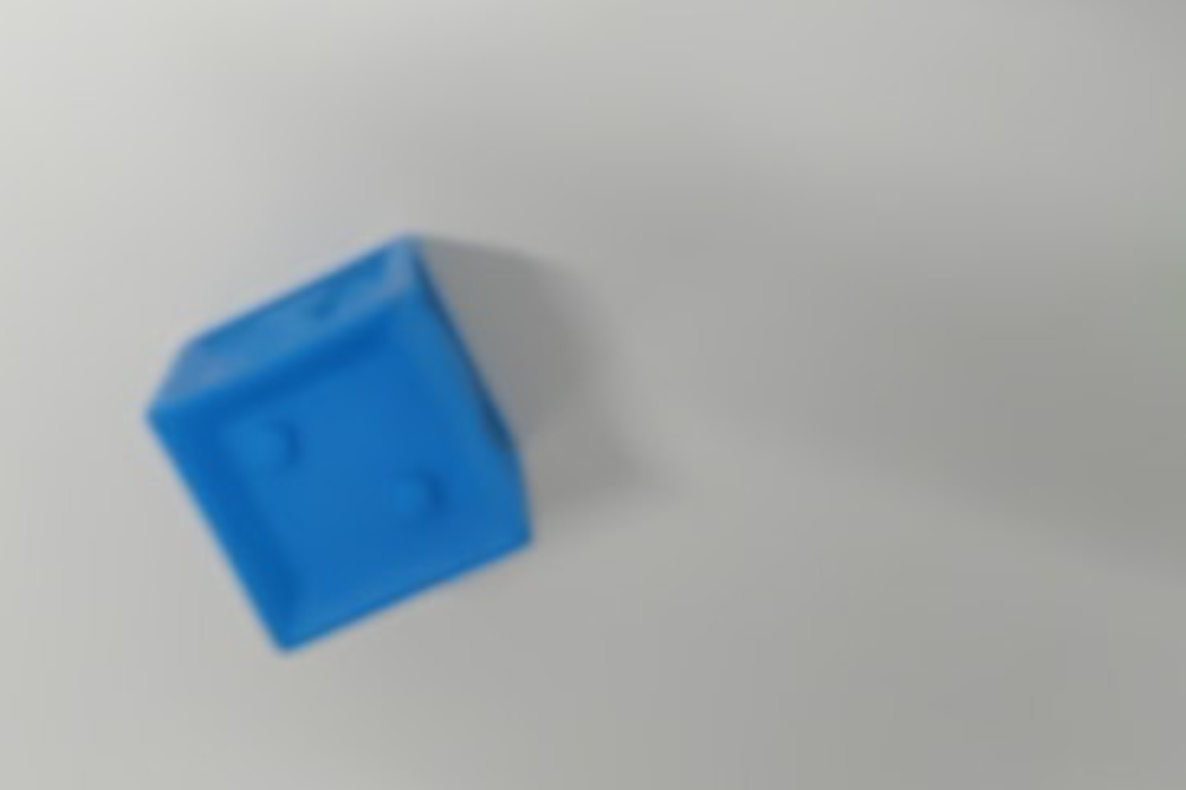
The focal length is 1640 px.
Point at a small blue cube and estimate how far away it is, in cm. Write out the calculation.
Position in the image: (335, 438)
Edge pixels: (273, 306), (409, 593)
Span in the image = √((409 − 273)² + (593 − 306)²) = 318 px
Real span ≈ 6.2 cm
Depth = focal length × real span / span in the image = 1640 × 6.2 / 318 = 32.0 cm
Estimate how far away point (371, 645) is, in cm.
35.9
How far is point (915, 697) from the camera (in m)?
0.360
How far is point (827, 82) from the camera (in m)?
0.325
